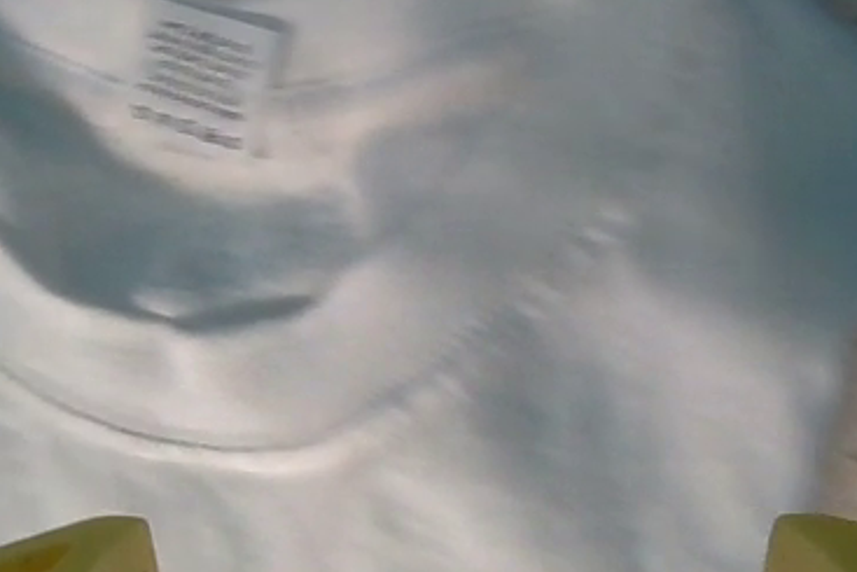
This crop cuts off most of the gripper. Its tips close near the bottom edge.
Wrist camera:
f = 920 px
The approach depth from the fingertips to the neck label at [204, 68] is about 4 inches.
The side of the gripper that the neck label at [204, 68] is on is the left.
